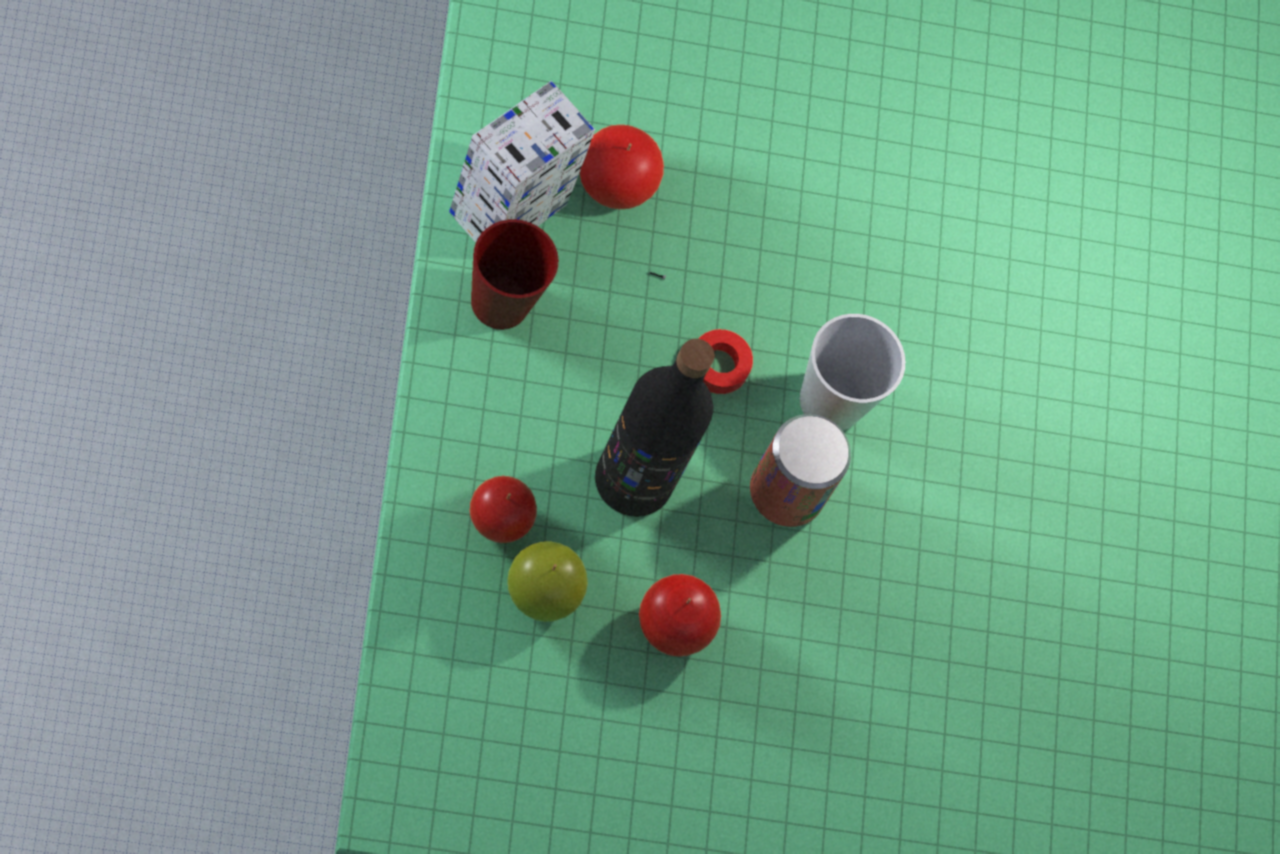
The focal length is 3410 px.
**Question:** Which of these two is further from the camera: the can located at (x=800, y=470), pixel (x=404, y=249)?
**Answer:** pixel (x=404, y=249)

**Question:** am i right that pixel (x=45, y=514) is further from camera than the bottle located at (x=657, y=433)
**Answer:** yep

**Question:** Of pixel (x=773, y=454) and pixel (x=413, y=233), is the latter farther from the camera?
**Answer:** yep

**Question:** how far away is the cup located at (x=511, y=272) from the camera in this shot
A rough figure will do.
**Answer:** 326 centimetres

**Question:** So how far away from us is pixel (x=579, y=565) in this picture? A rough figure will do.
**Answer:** 312 centimetres

